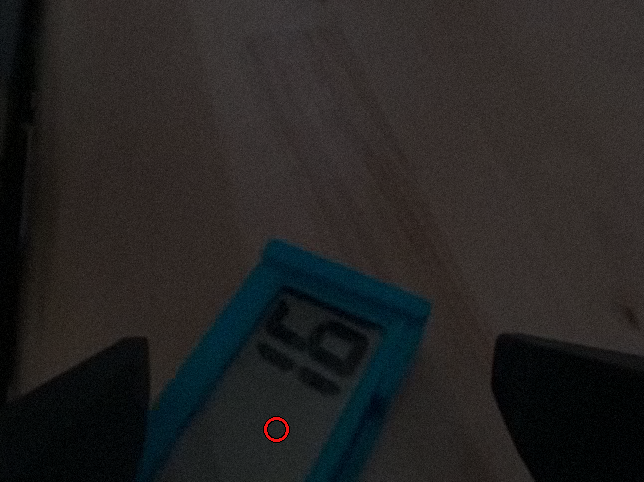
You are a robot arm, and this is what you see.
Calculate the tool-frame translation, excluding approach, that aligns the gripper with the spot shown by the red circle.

0.9 cm to the left, then 1.0 cm down

